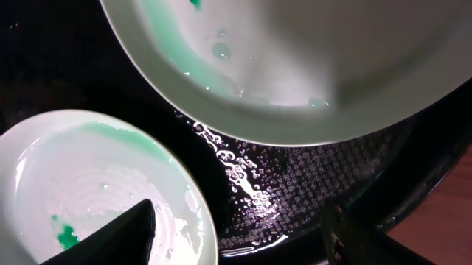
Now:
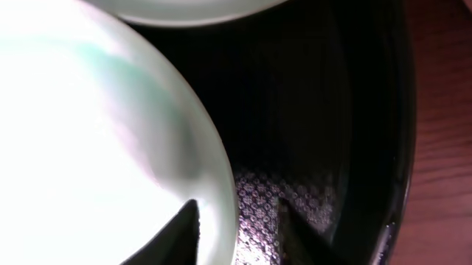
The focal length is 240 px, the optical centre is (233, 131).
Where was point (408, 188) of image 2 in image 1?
[457, 161]
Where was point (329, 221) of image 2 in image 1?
[373, 172]
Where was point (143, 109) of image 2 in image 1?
[255, 43]
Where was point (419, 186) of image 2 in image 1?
[465, 166]
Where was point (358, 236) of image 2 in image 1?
[394, 188]
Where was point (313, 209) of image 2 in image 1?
[364, 158]
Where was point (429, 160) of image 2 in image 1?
out of view
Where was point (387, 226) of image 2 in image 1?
[425, 185]
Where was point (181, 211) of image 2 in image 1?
on the gripper
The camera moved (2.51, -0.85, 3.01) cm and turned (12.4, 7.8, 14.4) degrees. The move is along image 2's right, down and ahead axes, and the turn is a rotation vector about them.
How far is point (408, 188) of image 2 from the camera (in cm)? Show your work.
In image 1: (457, 161)
Lens distortion: small
With the camera's turn undone = (457, 161) rotated by (-12.4, -7.8, -14.4) degrees = (413, 160)
Parallax in y = 160 − 188 = -28 px
Pixels from centre = 160 − 131 = 29 px
Depth = (focal length × move down − pixels from centre × move ahead) / parallax = (240 × (-0.85) − 29 × 3.01) / (-28) = (-204 − 87.29) / (-28) = -291.29 / (-28) = 10.4 cm
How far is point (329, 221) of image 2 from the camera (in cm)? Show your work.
In image 1: (373, 172)
Lens distortion: small
With the camera's turn undone = (373, 172) rotated by (-12.4, -7.8, -14.4) degrees = (349, 191)
Parallax in y = 191 − 221 = -30 px
Pixels from centre = 191 − 131 = 60 px
Depth = (focal length × move down − pixels from centre × move ahead) / parallax = (240 × (-0.85) − 60 × 3.01) / (-30) = (-204 − 180.6) / (-30) = -384.6 / (-30) = 12.8 cm
